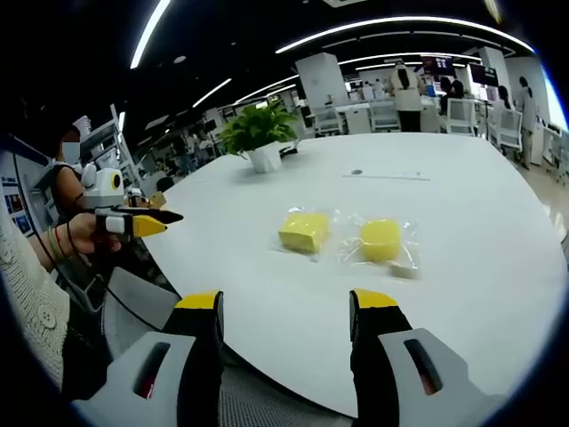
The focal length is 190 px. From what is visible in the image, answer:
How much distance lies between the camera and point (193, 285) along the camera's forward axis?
0.371 m

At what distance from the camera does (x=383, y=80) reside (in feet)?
13.360

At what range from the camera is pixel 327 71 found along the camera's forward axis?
4217 mm

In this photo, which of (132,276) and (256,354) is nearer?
(256,354)

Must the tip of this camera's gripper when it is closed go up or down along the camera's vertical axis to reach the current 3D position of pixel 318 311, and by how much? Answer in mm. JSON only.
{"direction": "down", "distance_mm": 96}

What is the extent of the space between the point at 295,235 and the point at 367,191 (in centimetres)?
25.3

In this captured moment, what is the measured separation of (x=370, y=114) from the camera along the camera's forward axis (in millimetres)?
2594

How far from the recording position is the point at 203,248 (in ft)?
1.607

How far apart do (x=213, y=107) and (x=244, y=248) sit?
6.029 metres

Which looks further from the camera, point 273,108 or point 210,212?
point 273,108

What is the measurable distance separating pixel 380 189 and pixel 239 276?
41.9 centimetres

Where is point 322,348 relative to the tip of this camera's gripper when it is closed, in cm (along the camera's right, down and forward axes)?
(3.7, 12.7, 6.8)

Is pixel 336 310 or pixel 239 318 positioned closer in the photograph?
pixel 336 310

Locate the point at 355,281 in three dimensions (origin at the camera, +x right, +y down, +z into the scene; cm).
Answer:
(11.1, 11.4, 27.2)

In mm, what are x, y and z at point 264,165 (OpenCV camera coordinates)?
(-99, -213, 861)

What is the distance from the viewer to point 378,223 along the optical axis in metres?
0.308

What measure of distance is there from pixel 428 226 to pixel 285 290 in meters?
0.307

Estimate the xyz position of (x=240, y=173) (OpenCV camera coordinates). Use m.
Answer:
(-0.257, -0.207, 1.036)

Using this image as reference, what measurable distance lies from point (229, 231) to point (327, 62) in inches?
226.55

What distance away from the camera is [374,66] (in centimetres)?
401.2

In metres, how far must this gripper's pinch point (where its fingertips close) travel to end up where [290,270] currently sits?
0.217

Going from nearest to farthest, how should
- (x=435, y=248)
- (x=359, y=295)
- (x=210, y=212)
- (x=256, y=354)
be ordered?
(x=359, y=295) < (x=256, y=354) < (x=435, y=248) < (x=210, y=212)

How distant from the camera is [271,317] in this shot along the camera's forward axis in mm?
262

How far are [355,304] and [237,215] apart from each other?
0.552 meters

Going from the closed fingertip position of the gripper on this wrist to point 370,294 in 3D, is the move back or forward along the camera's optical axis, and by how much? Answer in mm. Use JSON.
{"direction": "back", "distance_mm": 42}

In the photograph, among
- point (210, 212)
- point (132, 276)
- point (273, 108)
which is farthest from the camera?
point (273, 108)

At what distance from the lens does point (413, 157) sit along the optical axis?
0.574 m
